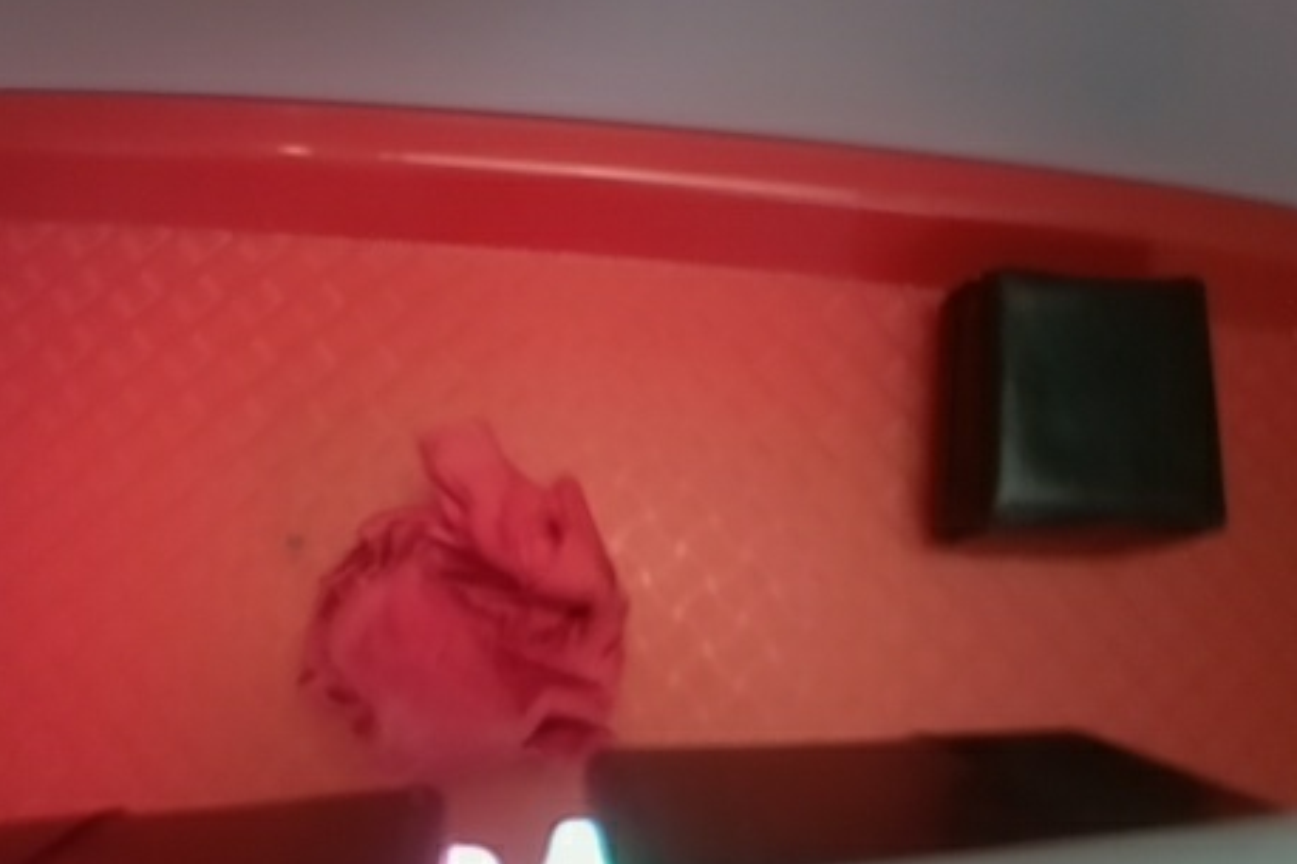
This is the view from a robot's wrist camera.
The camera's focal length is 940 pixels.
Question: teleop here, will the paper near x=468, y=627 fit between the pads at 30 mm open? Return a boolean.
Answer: False

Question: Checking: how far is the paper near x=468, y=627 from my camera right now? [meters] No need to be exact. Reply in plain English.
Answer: The distance between the lens and the paper near x=468, y=627 is 0.17 m.

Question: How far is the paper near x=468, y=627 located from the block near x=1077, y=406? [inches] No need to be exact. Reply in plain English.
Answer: From the paper near x=468, y=627 to the block near x=1077, y=406 it is 4 in.

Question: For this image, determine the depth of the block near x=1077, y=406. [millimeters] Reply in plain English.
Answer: Relative to the camera, the block near x=1077, y=406 sits at a depth of 155 mm.

